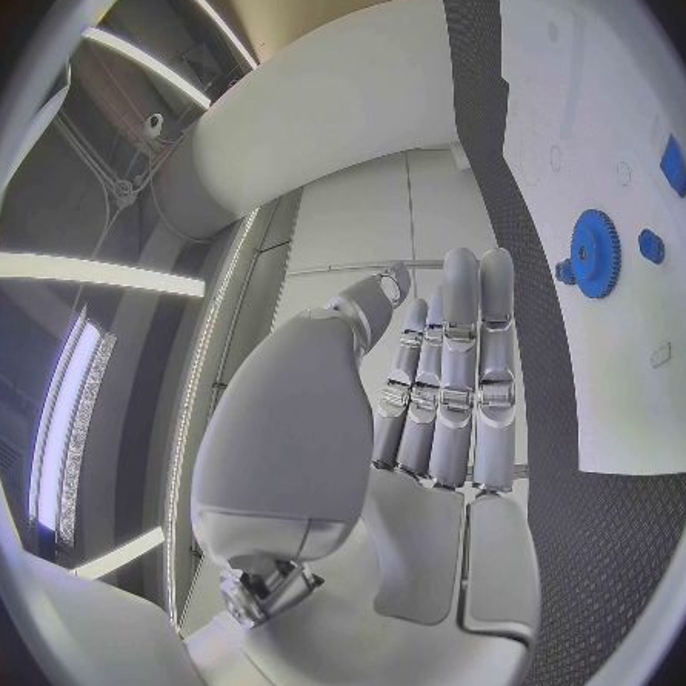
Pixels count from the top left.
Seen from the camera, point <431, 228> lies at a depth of 1112 millimeters.
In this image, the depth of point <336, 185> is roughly 1529 millimeters.
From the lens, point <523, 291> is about 256 millimeters away.
